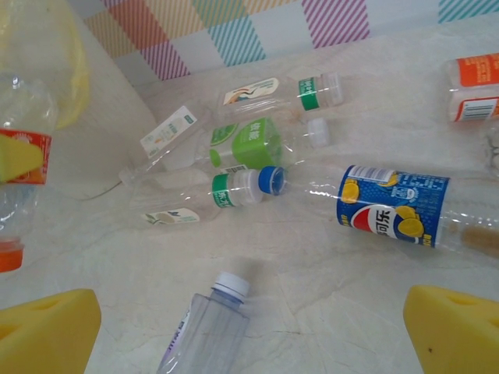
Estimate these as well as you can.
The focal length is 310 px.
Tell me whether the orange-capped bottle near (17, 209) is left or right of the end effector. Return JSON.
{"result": "left"}

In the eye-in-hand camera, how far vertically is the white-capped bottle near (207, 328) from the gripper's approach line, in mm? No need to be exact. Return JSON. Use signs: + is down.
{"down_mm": 142}

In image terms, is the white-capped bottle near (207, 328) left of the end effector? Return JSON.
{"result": true}

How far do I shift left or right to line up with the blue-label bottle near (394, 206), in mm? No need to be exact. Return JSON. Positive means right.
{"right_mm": 112}

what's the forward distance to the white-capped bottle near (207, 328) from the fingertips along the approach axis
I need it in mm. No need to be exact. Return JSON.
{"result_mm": 106}

